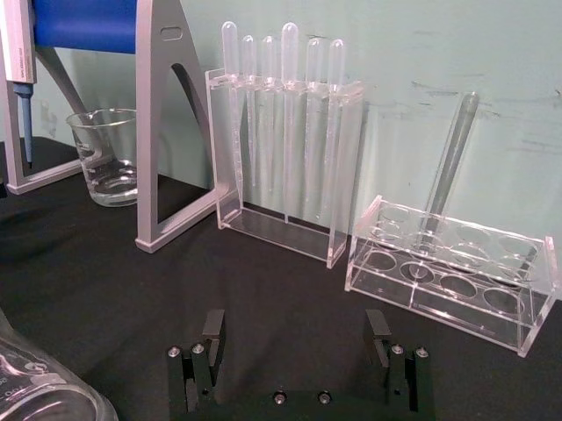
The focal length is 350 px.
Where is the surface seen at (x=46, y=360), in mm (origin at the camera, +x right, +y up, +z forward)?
(-145, -93, 213)

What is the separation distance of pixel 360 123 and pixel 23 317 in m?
0.359

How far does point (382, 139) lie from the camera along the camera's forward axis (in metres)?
0.355

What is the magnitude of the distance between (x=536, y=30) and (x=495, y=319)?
0.235m

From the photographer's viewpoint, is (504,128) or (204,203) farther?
(204,203)

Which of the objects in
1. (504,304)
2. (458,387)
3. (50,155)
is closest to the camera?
(458,387)

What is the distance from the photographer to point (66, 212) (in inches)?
18.35

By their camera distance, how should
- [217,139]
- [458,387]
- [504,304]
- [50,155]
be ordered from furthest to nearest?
[50,155], [217,139], [504,304], [458,387]

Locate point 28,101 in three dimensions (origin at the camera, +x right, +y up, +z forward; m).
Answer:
(-0.314, 0.137, 0.429)

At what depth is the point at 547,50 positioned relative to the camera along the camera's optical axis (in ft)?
0.847

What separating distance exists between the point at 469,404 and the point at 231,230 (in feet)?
0.960

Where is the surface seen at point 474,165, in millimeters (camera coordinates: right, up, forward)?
(182, 42, 320)

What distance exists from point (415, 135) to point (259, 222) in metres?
0.209

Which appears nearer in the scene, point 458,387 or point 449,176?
point 458,387

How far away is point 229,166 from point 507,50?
28.8cm

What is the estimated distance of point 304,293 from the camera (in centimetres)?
33.7

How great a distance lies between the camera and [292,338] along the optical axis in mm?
291

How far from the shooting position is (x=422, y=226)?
14.13 inches

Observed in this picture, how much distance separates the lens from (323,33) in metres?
0.339

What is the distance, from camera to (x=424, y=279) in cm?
34.1

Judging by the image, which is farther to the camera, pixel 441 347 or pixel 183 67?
pixel 183 67

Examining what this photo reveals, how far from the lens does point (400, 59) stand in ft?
1.027

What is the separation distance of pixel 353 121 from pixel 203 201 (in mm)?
237
